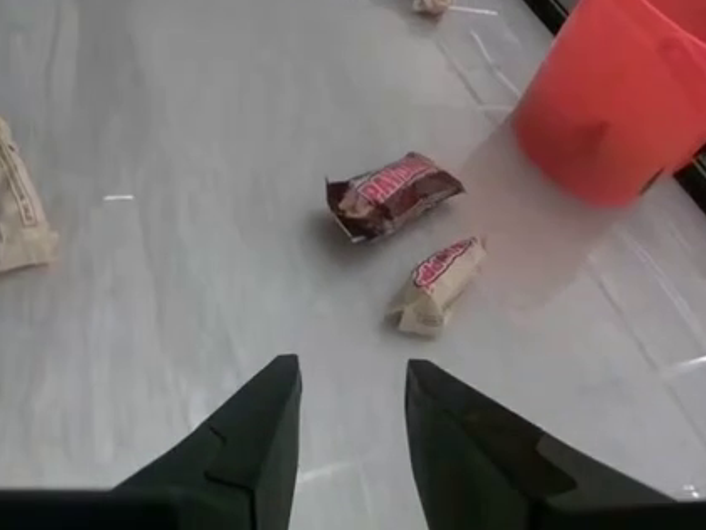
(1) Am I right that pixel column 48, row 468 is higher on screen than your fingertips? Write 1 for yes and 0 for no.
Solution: 0.
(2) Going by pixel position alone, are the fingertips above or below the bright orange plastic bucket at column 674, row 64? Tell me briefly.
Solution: In the frame, the fingertips are below the bright orange plastic bucket at column 674, row 64.
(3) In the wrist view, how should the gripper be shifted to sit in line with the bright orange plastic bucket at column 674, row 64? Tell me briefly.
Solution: 18.3cm to the right and 6.4cm up.
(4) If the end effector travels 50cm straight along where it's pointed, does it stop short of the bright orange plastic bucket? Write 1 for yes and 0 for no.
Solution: 0
